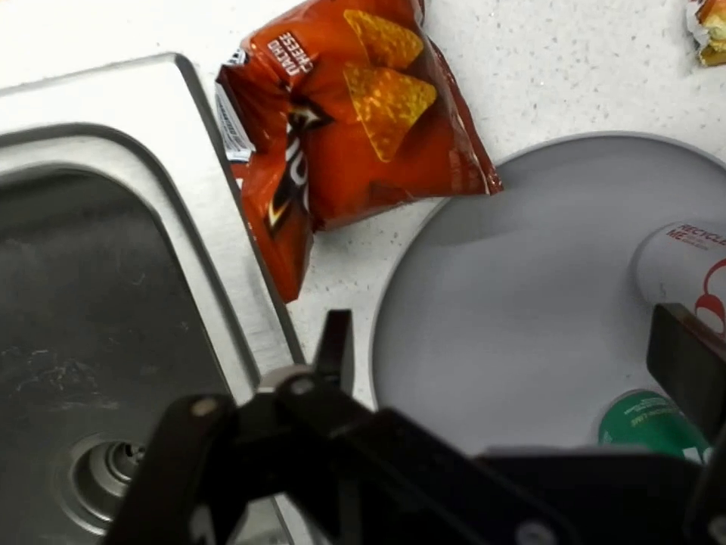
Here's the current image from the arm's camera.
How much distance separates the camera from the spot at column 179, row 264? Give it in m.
0.330 meters
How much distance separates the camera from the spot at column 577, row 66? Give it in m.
0.294 meters
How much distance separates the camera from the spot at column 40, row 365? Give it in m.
0.464 meters
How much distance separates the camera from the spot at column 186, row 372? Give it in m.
0.461 meters
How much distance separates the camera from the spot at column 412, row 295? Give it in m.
0.327 meters
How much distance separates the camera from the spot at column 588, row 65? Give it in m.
0.294 meters
